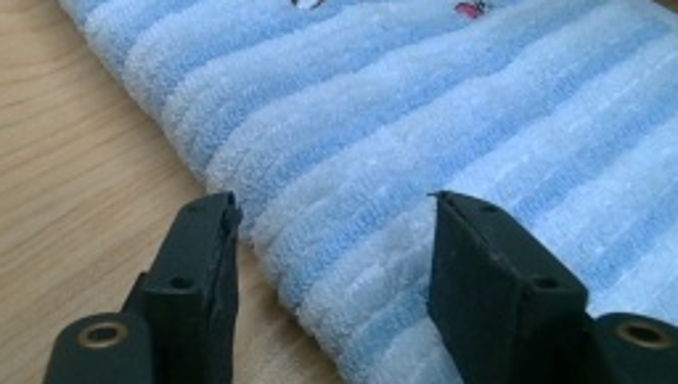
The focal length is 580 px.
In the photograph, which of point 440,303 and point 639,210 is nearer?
point 440,303

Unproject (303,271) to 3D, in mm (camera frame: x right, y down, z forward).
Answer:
(-7, 16, 113)

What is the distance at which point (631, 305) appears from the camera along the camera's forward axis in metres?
0.126

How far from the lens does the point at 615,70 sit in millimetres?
163

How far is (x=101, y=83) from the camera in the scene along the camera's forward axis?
0.153m

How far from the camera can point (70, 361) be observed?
0.197 ft

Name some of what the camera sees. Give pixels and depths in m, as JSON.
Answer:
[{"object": "towel", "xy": [454, 88], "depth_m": 0.149}]

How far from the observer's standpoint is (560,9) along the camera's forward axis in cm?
17.7

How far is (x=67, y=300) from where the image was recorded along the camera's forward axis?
11.6 centimetres

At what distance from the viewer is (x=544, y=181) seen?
13.8cm

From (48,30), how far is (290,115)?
0.285 feet

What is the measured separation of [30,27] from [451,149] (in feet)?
0.412

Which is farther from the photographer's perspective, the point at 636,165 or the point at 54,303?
the point at 636,165

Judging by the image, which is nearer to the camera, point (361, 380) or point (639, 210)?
point (361, 380)

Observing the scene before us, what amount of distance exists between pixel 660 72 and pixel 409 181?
0.279ft

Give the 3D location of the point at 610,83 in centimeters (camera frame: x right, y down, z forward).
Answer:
(7.1, -2.8, 16.0)

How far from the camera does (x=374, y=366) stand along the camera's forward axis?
0.106 m
